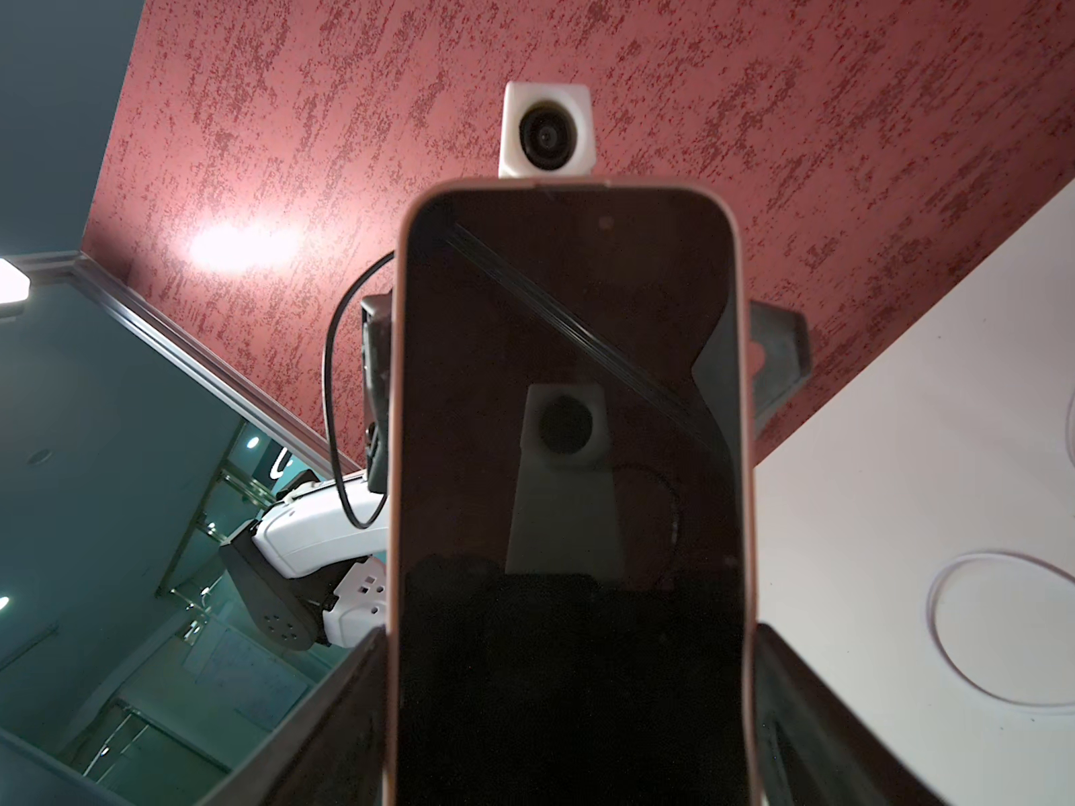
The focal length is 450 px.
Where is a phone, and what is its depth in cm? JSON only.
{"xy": [574, 544], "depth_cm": 9.0}
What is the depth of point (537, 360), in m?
0.093
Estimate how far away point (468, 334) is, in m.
0.094
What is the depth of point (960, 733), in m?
0.255
